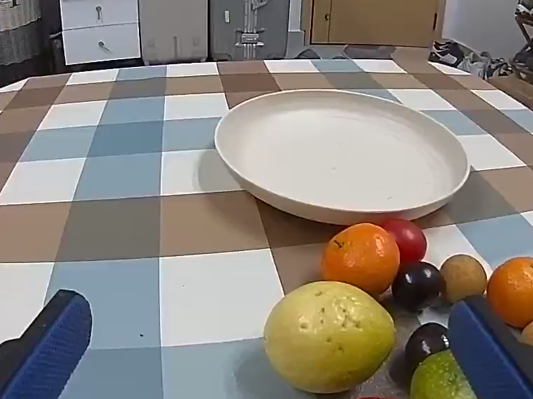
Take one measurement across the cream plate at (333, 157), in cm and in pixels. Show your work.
Physical size ≈ 19.3 cm
Opposite edges: (221, 157), (466, 157)
Apparent size = 466 - 221 = 245 px
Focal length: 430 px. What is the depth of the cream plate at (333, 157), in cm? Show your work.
Depth = focal length · physical size / apparent size = 430 · 19.3 / 245 = 33.9 cm
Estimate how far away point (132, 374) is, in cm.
17.9
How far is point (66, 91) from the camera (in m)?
0.490
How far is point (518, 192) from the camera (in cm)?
32.1
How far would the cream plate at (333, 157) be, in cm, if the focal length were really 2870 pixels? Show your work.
Depth = focal length · physical size / apparent size = 2870 · 19.3 / 245 = 226.1 cm
